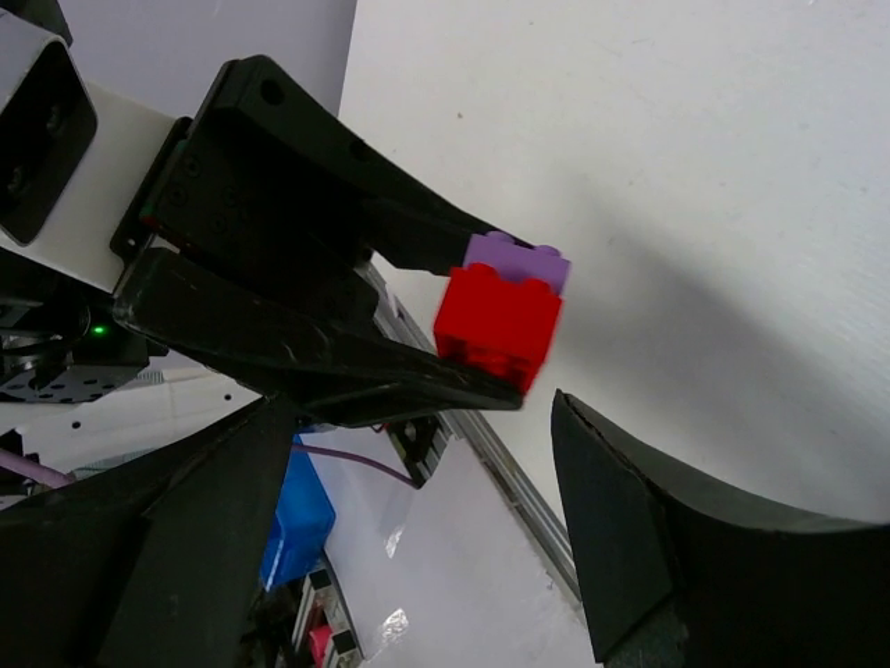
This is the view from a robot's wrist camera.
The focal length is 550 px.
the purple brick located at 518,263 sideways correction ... Right by 3 centimetres.
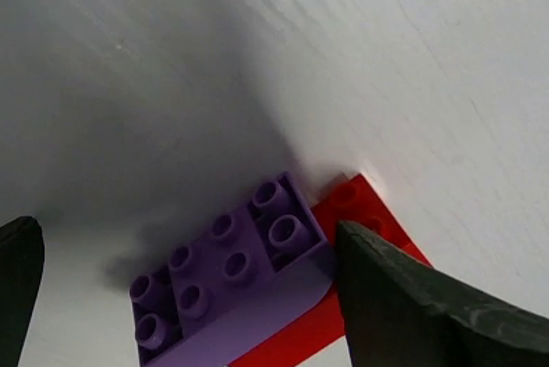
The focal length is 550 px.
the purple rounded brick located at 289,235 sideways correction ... Right by 3 centimetres.
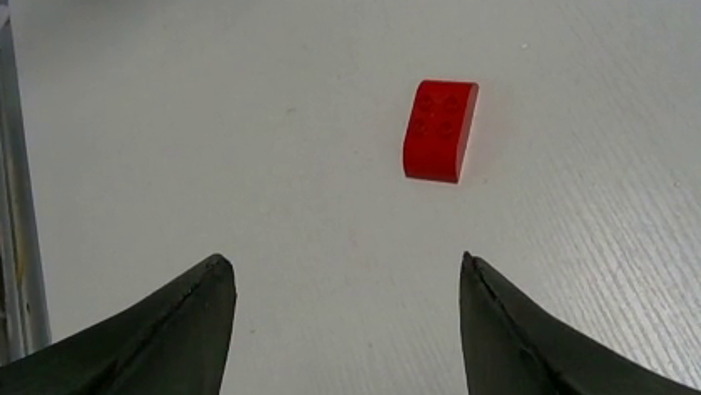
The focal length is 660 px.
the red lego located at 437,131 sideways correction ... Right by 4 centimetres.
